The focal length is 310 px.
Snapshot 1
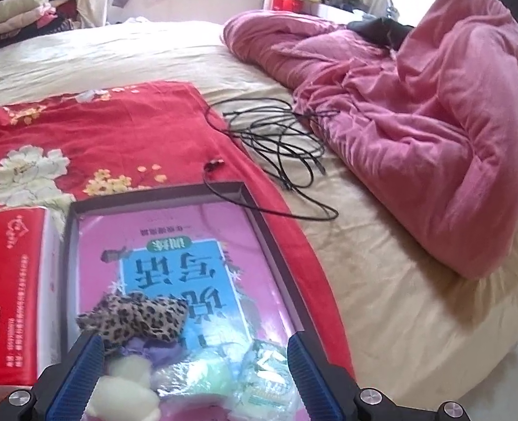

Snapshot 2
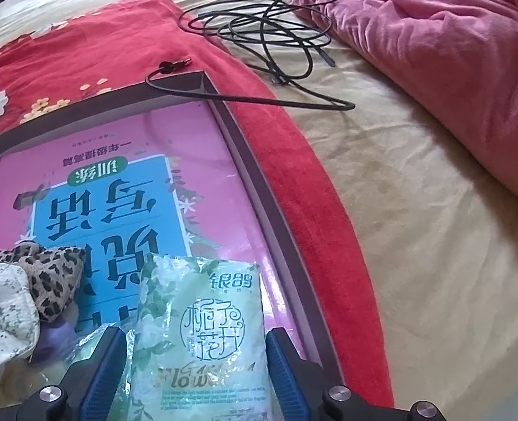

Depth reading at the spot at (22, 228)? about 18.1 centimeters
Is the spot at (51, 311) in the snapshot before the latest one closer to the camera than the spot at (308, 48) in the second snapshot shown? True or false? true
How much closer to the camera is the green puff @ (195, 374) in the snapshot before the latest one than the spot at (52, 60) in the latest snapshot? 15.1 centimeters
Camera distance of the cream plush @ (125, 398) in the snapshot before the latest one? about 17.5 centimeters
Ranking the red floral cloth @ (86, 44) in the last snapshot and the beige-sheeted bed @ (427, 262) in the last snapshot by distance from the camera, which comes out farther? the red floral cloth
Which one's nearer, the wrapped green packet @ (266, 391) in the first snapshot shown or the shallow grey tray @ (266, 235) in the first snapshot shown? the wrapped green packet
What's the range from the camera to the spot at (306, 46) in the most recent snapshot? about 34.8 centimeters
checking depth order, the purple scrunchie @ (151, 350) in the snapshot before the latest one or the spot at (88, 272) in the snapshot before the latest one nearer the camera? the purple scrunchie @ (151, 350) in the snapshot before the latest one
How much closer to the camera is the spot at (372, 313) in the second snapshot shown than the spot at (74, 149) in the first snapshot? 28.2 centimeters
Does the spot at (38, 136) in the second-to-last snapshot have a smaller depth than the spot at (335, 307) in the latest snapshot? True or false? false
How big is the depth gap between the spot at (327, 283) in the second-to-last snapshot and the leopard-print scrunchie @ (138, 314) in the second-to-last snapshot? about 11.4 centimeters
